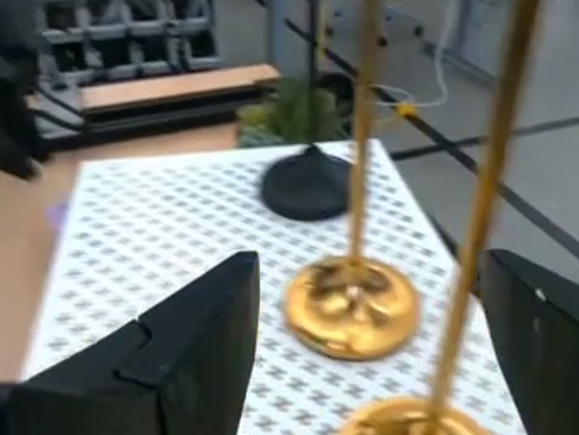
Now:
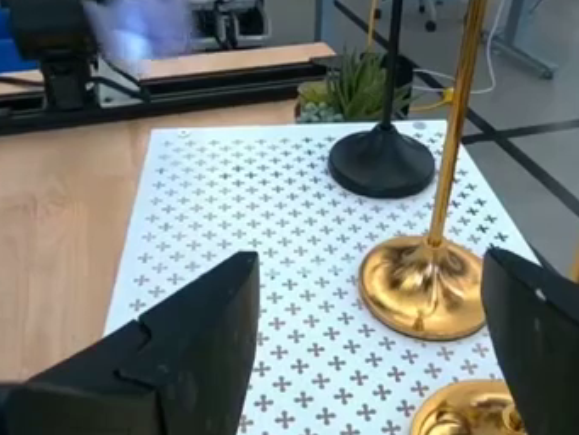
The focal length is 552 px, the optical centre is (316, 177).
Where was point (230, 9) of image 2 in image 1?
[180, 32]
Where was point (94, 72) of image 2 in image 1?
[31, 103]
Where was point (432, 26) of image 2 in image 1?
[383, 41]
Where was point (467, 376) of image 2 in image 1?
[388, 394]
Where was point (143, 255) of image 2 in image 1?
[67, 293]
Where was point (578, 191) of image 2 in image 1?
[529, 196]
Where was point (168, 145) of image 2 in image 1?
[97, 178]
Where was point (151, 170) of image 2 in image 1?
[79, 204]
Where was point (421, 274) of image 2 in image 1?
[345, 295]
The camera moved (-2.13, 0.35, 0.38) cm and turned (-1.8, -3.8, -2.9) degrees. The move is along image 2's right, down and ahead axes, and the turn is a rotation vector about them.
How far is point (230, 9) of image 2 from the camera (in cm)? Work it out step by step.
In image 1: (180, 32)
Lens distortion: small
Corrected for the turn = (180, 32) rotated by (1.8, 3.8, 2.9) degrees = (225, 10)
Disparity in x = 225 - 230 = -5 px, too small to triangulate
Depth by eye: about 226.0 cm
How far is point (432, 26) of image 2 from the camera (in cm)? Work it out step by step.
In image 1: (383, 41)
Lens distortion: small
Corrected for the turn = (383, 41) rotated by (1.8, 3.8, 2.9) degrees = (429, 25)
Disparity in x = 429 - 432 = -3 px, too small to triangulate
Depth by eye: about 333.2 cm
